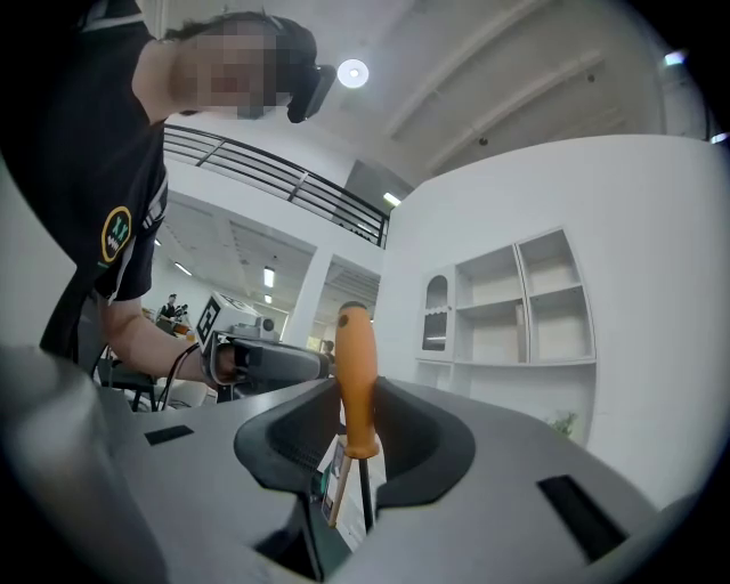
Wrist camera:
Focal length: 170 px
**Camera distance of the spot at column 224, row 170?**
162.9 centimetres

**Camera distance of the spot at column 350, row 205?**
258.4 centimetres

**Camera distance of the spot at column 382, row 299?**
219.2 centimetres

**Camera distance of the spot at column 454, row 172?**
176.5 centimetres

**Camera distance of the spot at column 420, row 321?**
119.8 centimetres

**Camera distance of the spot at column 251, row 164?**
182.7 centimetres

